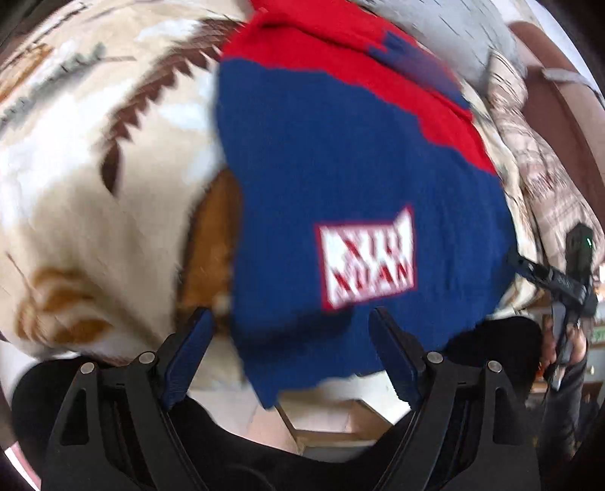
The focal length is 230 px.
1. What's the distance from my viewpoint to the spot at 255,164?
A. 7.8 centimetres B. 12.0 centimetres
B
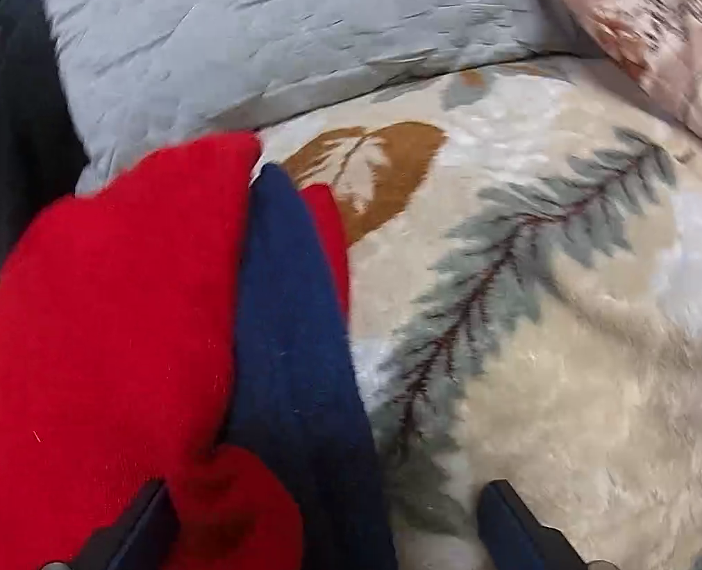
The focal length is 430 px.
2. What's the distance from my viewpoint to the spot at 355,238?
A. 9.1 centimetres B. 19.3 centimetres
B
